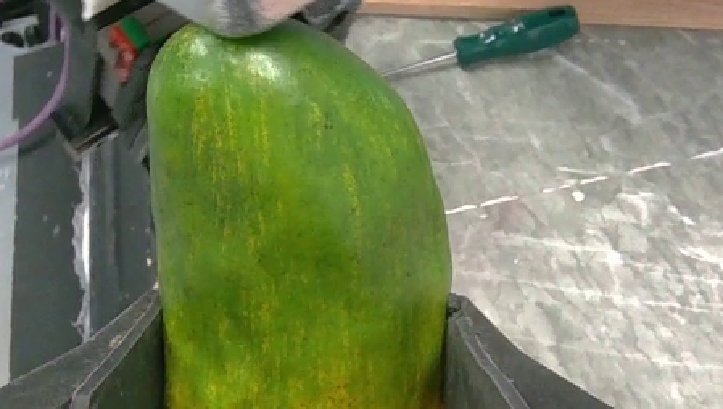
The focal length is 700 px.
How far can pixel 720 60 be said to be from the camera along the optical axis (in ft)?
1.580

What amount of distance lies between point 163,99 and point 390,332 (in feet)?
0.181

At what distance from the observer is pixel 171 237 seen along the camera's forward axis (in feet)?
0.390

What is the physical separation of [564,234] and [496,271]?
4.9 cm

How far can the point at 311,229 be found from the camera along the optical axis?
4.41 inches

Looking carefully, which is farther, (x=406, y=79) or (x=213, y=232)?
(x=406, y=79)

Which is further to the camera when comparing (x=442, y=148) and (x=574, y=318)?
(x=442, y=148)

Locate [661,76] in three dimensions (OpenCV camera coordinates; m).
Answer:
(0.203, -0.087, 0.482)

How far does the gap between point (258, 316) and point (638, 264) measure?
0.359m

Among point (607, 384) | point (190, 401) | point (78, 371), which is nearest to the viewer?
point (78, 371)

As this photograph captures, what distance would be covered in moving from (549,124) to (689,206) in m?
0.102

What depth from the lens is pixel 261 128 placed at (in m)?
0.110

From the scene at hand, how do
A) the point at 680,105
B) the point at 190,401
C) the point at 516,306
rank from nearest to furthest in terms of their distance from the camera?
1. the point at 190,401
2. the point at 516,306
3. the point at 680,105

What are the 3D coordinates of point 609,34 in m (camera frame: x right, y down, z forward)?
(0.175, -0.120, 0.503)

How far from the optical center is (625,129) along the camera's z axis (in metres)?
0.466

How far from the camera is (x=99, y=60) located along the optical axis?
17.0cm

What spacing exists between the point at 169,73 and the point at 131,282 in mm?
372

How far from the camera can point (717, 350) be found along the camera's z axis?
39.4 cm

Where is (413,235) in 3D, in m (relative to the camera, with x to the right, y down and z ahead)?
(0.009, 0.006, 0.123)

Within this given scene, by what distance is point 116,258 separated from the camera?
0.468 m

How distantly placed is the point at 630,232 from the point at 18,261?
0.406 meters

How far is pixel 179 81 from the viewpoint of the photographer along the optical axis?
0.371 feet

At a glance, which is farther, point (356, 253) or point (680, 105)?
point (680, 105)
